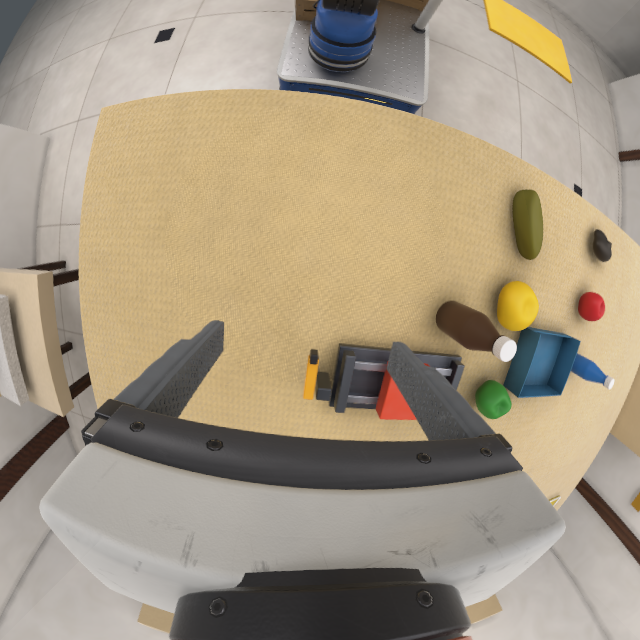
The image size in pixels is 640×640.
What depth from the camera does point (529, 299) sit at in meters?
0.372

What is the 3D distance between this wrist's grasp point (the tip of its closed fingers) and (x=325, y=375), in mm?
215

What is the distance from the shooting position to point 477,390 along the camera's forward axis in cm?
45.8

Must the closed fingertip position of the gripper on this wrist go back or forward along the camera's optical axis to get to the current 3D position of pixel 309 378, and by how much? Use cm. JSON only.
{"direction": "forward", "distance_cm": 15.5}

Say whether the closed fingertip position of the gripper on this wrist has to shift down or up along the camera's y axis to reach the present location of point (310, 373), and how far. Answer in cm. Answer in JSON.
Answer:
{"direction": "down", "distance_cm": 5.0}

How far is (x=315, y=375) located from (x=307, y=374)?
0.011m

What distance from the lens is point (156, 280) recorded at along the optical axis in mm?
387

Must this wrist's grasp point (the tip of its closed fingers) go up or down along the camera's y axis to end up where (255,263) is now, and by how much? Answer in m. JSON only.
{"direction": "up", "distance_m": 0.102}

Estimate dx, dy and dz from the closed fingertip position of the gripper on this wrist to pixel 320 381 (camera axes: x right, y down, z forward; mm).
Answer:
(10, 68, 184)

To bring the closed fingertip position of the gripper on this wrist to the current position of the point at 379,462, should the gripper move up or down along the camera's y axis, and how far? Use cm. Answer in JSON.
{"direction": "down", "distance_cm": 1.9}

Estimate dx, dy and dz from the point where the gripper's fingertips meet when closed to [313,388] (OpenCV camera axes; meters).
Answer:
(0.000, 0.072, 0.159)

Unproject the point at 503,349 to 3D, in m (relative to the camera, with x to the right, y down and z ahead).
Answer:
(0.214, 0.034, 0.274)

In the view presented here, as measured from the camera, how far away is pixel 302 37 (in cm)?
62.0

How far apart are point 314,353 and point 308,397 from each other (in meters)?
0.066

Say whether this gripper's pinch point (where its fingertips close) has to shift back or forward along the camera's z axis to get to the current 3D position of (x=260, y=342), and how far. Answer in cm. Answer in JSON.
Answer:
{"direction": "forward", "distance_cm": 21.7}

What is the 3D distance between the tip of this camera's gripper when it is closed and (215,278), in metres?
0.251

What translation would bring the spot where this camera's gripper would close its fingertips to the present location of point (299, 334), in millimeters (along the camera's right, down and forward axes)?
(-22, 2, 216)

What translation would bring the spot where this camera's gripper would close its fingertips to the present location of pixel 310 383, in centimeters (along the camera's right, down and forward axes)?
(-0.4, 6.5, 15.7)

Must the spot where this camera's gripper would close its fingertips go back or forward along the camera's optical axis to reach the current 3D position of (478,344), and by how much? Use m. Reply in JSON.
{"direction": "forward", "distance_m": 0.112}
